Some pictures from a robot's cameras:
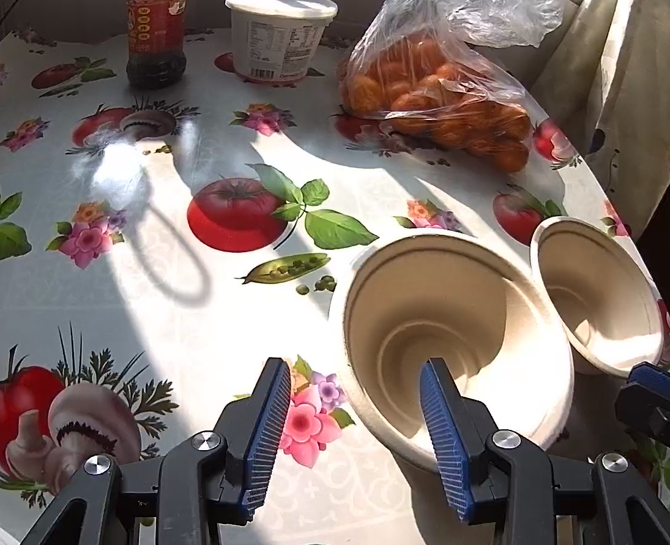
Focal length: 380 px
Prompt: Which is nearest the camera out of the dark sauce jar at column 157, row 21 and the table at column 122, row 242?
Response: The table.

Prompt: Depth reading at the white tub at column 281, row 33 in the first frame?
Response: About 30.8 cm.

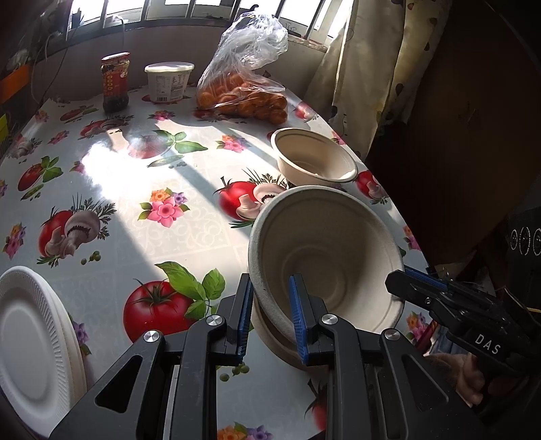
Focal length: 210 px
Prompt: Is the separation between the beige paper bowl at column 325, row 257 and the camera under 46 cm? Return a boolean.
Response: True

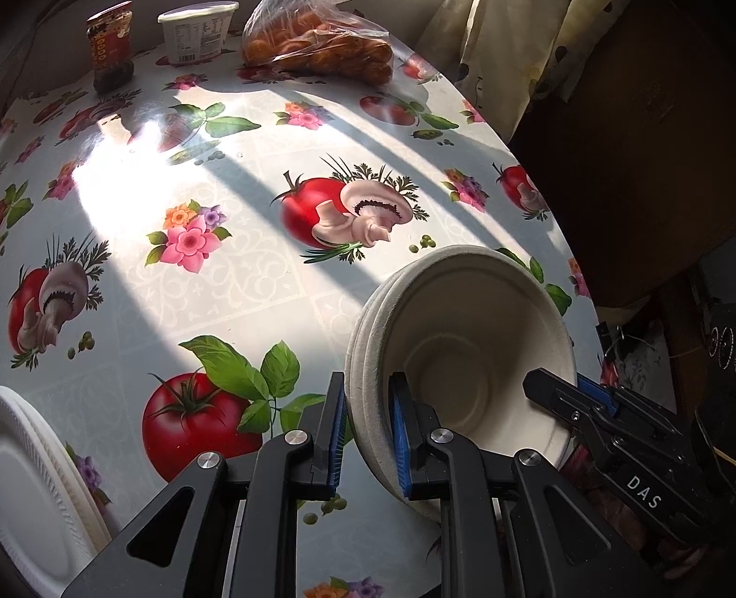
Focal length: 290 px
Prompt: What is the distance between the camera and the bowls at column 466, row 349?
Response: Looks like 16.1 cm.

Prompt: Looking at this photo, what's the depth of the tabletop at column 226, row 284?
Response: 15.3 cm, roughly.

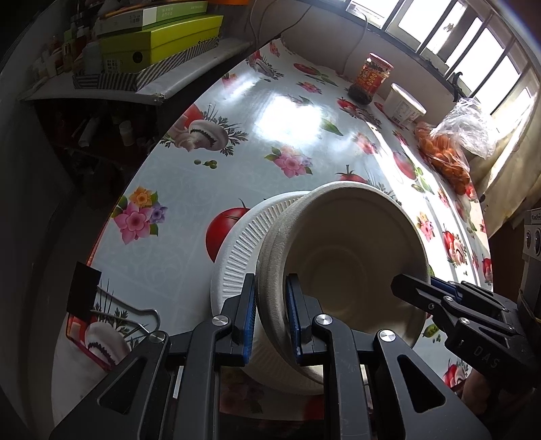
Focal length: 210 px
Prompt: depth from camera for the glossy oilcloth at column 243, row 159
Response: About 22.5 cm from the camera.

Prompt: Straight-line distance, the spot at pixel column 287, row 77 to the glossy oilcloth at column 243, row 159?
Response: Somewhere around 28.9 cm.

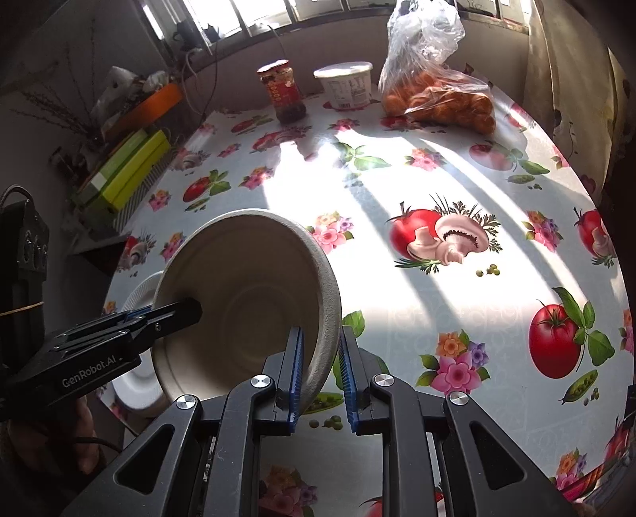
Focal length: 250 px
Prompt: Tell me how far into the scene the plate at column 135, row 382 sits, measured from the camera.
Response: Estimated at 20.5 cm.

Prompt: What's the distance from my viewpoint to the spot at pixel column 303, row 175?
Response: Roughly 32.0 cm.

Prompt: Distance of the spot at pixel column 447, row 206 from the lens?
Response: Approximately 22.8 cm.

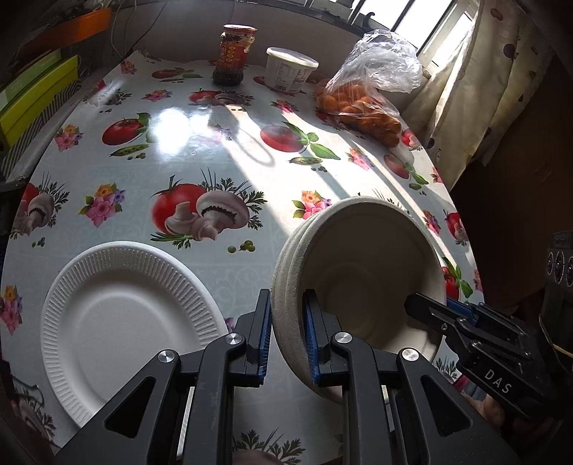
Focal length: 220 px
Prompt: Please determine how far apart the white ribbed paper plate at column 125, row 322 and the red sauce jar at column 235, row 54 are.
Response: roughly 44.8 cm

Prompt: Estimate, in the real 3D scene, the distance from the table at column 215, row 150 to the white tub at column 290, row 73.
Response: About 27.3 cm.

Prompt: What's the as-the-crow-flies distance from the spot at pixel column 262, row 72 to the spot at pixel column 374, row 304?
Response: Best guess: 58.3 cm.

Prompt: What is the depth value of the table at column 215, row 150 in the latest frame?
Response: Roughly 25.5 cm from the viewpoint.

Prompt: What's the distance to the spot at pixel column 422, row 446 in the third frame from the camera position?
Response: I'd estimate 7.3 cm.

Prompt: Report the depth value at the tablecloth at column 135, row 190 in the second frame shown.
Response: 21.3 cm or so.

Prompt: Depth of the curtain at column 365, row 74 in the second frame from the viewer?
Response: I'd say 42.3 cm.

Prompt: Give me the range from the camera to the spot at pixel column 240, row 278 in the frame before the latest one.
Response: It's about 16.9 cm away.

